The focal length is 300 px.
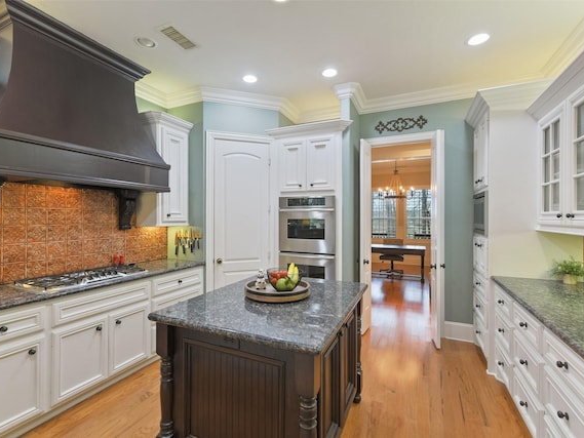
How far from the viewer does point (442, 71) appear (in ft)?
10.7

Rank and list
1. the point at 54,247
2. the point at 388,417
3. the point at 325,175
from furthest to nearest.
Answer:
the point at 325,175 > the point at 54,247 > the point at 388,417

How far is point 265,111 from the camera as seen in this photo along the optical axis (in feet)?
12.8

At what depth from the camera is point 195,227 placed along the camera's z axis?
143 inches

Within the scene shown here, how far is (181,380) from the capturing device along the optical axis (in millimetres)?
1719

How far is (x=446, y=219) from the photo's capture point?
3765 millimetres

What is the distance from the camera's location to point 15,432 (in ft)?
6.38

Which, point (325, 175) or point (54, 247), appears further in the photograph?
point (325, 175)

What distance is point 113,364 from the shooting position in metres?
2.50

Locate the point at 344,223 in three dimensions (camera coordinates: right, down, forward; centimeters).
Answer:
(61, 5, 359)

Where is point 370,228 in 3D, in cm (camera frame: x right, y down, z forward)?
(102, 12, 401)

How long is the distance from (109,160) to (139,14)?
116cm

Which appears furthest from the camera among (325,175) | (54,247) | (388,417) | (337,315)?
(325,175)

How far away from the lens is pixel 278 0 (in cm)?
217

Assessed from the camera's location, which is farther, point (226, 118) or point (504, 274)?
point (226, 118)

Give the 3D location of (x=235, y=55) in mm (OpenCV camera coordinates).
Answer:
(-549, -1576, 2907)

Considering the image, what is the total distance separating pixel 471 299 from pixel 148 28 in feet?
14.2

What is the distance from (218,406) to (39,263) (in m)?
2.05

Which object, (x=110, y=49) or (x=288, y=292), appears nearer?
(x=288, y=292)

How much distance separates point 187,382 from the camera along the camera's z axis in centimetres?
171

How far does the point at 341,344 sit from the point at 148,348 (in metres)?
1.97

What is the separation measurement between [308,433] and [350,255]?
2.46m

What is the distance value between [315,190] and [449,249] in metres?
1.78
